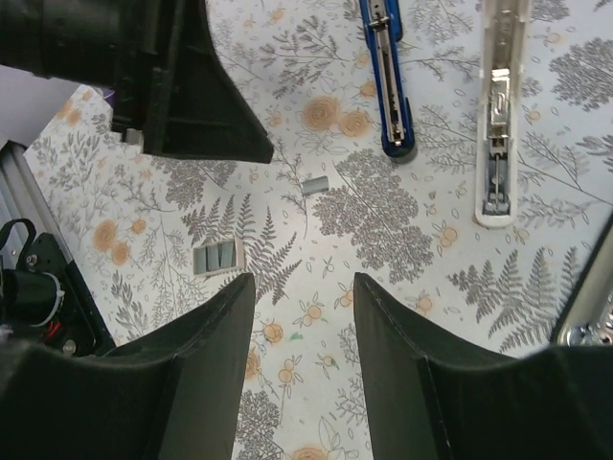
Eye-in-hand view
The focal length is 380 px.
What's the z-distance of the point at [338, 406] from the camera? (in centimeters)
About 30.5 centimeters.
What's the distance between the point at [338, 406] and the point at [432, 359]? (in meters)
It's about 0.266 meters.
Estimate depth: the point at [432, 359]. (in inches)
I'd say 2.6 inches.
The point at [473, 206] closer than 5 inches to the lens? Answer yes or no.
No.
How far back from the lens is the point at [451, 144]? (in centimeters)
32.3 centimeters or so.
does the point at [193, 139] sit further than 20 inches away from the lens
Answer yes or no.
No.
